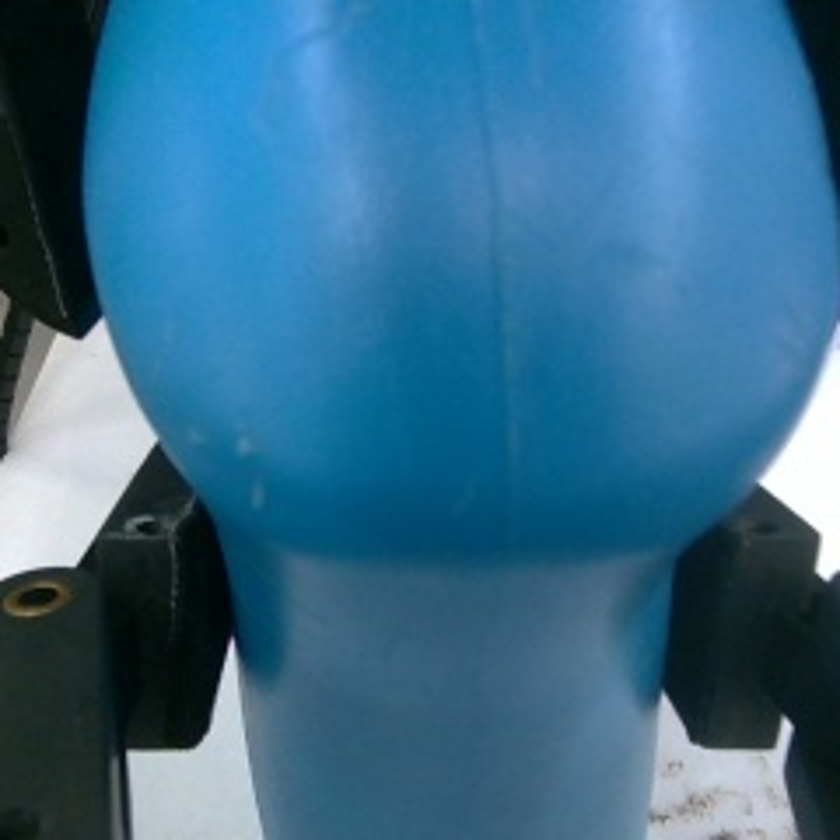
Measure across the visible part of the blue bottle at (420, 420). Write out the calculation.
Real span ≈ 4.9 cm
Endpoints: (152, 420), (792, 420)
Apparent span = 792 − 152 = 640 px
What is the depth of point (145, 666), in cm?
7.4
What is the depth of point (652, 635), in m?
0.073
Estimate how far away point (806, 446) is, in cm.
31.2
